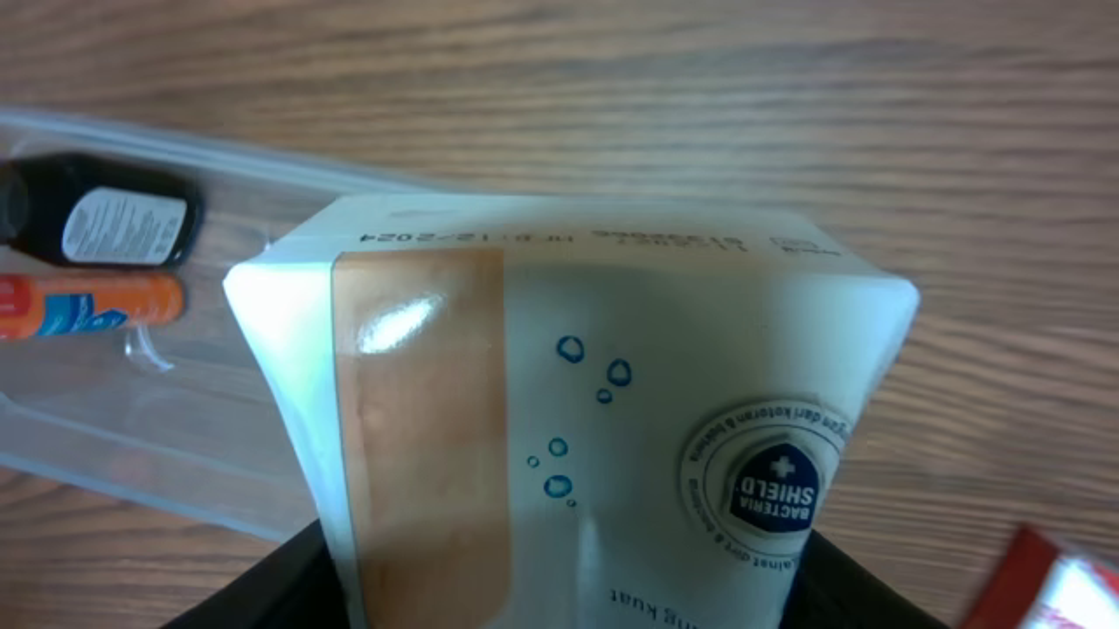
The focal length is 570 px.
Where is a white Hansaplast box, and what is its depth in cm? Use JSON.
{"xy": [572, 373], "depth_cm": 6.6}
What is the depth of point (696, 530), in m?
0.071
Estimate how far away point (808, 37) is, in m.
0.257
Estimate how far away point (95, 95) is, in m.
0.311
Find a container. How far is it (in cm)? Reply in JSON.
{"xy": [142, 418], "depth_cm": 32.0}
